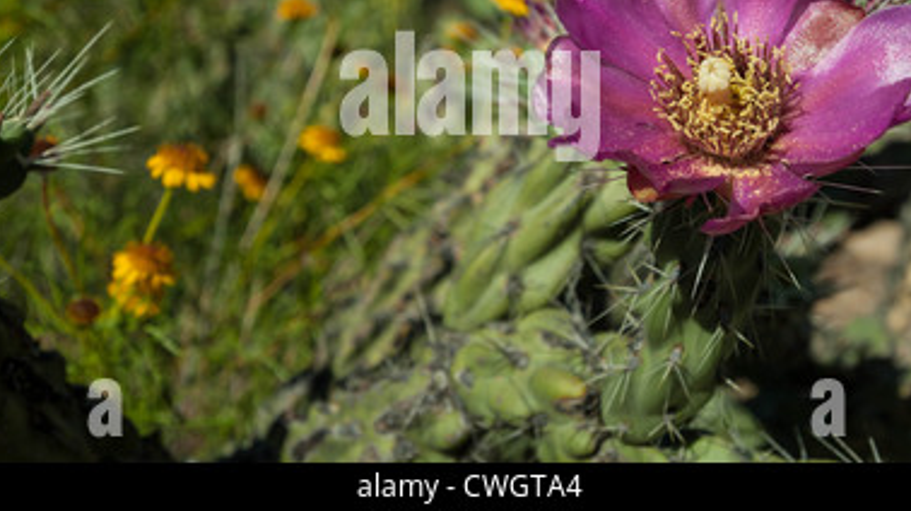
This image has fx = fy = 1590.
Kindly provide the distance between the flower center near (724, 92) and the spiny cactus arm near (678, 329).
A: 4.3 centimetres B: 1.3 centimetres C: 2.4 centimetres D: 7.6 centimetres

A: 4.3 centimetres

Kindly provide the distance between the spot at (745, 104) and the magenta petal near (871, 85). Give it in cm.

1.9 centimetres.

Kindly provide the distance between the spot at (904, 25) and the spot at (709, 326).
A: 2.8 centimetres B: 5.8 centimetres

B: 5.8 centimetres

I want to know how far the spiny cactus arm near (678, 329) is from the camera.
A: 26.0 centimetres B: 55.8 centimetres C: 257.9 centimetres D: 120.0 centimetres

A: 26.0 centimetres

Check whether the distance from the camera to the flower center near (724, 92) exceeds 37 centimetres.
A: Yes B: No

B: No

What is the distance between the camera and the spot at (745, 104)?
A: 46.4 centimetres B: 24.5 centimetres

B: 24.5 centimetres

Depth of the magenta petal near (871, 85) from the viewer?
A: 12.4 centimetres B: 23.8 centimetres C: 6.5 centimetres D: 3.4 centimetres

B: 23.8 centimetres

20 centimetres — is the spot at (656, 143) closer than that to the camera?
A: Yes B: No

B: No

